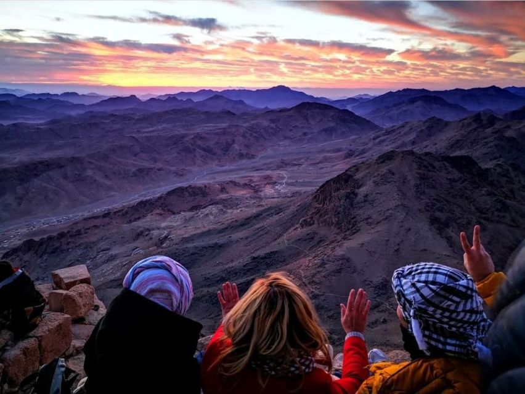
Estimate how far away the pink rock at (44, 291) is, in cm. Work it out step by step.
Endpoints: (36, 285), (47, 297)
True size ≈ 24.8 cm
Size in pixels = √((47 - 36)² + (297 - 285)²) = 16 px
Focal length ≈ 400 px
Depth = focal length · true size / size in pixels = 400 · 24.8 / 16 = 620.0 cm
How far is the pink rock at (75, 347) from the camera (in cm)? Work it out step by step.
Endpoints: (79, 339), (68, 357)
True size ≈ 22.4 cm
Size in pixels = √((79 - 68)² + (357 - 339)²) = 21 px
Depth = focal length · true size / size in pixels = 400 · 22.4 / 21 = 426.7 cm
